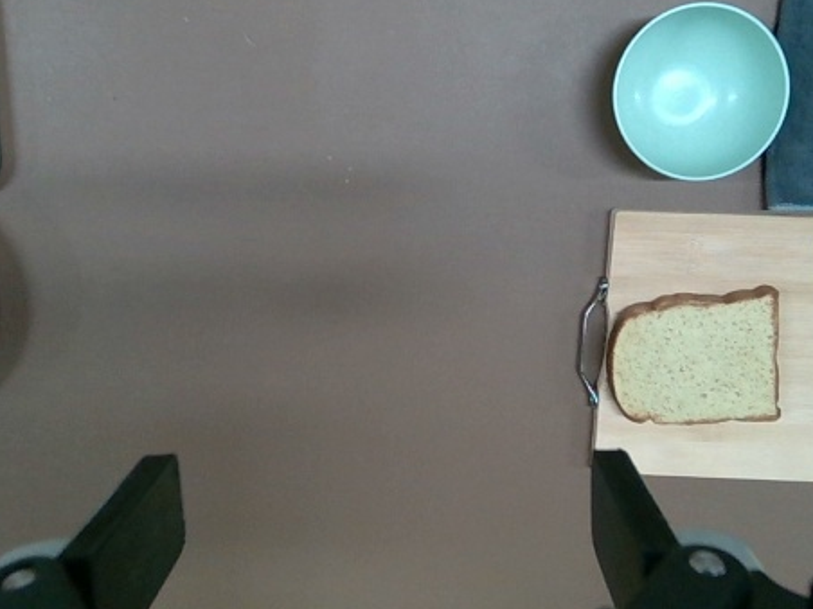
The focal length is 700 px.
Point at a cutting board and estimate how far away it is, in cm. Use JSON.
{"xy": [664, 252], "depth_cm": 58.5}
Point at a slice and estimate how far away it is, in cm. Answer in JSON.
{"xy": [691, 358], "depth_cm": 58.0}
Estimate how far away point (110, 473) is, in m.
0.634
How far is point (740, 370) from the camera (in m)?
0.582
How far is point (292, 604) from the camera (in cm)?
65.2
